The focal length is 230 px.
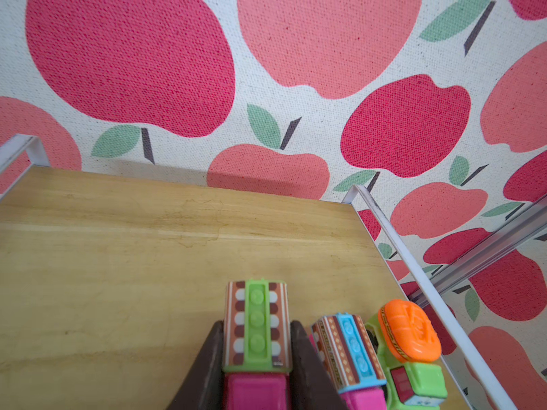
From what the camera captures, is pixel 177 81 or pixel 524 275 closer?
pixel 177 81

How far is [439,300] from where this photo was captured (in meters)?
0.17

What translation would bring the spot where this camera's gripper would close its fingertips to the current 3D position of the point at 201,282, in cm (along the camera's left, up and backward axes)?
(3.8, 0.3, -5.0)

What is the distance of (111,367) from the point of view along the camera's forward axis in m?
0.10

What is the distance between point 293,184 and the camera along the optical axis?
14.03 inches

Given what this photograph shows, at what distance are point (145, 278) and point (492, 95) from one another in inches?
17.56

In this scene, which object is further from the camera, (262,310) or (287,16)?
(287,16)

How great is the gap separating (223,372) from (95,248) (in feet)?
0.37

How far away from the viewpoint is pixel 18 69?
0.638ft

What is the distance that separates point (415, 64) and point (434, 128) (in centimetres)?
10.3

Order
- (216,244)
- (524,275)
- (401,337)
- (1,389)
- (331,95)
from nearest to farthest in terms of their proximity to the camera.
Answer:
(1,389)
(401,337)
(216,244)
(331,95)
(524,275)

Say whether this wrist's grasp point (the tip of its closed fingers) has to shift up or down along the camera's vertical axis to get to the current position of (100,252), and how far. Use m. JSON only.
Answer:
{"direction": "up", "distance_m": 0.021}

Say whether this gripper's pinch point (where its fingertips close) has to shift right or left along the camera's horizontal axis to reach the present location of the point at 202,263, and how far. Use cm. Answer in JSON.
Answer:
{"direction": "left", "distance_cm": 4.0}

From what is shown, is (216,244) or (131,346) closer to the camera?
(131,346)

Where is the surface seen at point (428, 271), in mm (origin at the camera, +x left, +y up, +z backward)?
(-392, -158, -625)

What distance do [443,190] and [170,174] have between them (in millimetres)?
457

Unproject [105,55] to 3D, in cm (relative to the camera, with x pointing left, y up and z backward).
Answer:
(16.0, 13.3, -20.4)

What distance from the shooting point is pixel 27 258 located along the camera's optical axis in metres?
0.12

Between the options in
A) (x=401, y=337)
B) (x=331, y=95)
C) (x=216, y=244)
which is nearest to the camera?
(x=401, y=337)

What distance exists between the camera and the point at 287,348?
8.2 centimetres

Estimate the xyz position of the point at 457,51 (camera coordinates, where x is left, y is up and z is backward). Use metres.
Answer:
(-0.210, 0.166, -0.278)

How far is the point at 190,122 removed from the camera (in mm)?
262

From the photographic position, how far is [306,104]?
0.28 metres

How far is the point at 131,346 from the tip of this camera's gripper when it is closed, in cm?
6.7

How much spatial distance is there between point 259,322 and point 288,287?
82 millimetres

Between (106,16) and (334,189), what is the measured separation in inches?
13.34

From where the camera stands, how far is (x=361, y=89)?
0.28 meters
